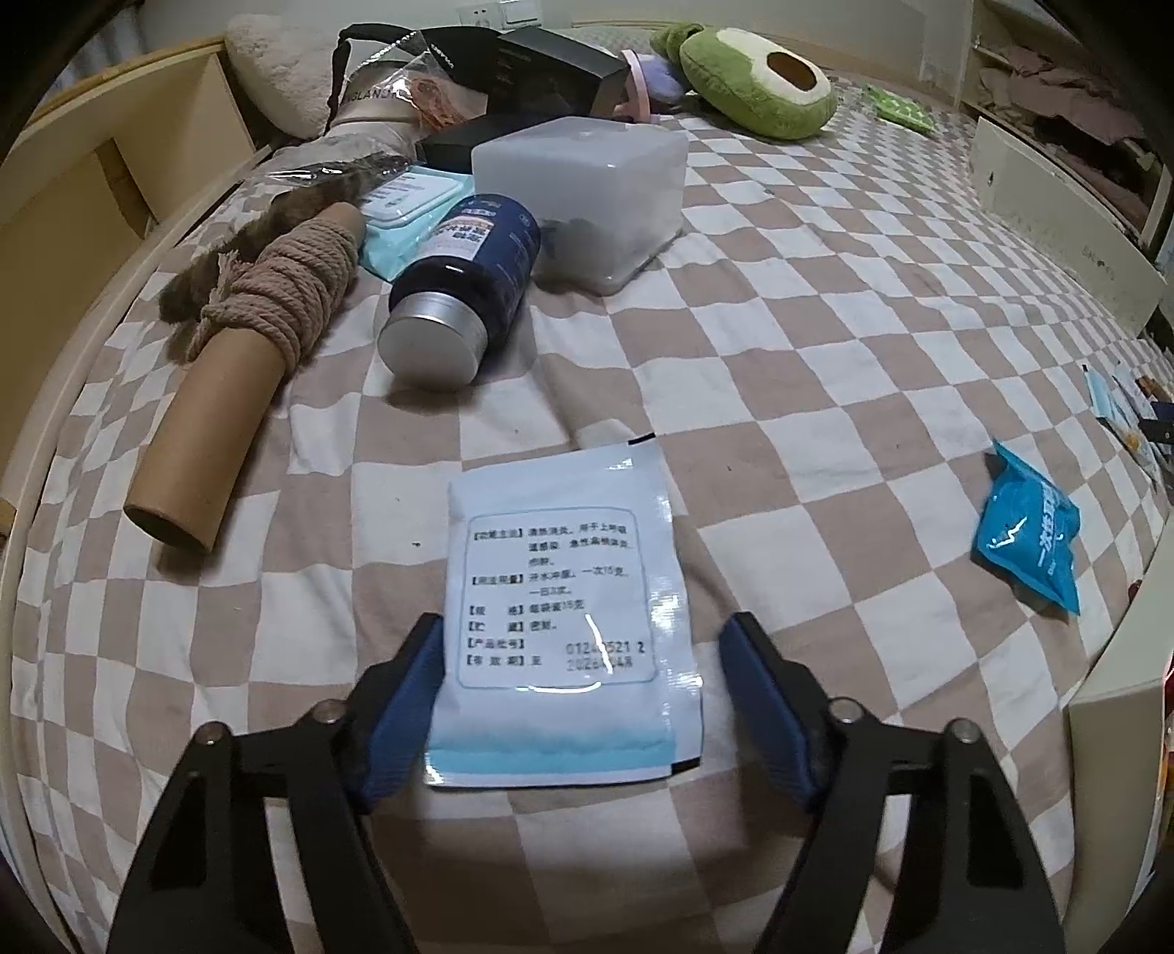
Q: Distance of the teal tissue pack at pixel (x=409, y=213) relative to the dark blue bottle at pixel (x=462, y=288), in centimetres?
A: 12.5 centimetres
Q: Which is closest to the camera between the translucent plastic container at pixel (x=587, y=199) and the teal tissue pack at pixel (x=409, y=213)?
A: The translucent plastic container
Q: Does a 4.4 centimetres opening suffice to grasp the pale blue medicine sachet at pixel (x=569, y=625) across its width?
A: No
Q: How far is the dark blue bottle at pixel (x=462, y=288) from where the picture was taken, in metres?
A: 0.146 metres
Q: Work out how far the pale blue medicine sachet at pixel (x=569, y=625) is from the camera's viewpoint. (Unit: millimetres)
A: 103 millimetres
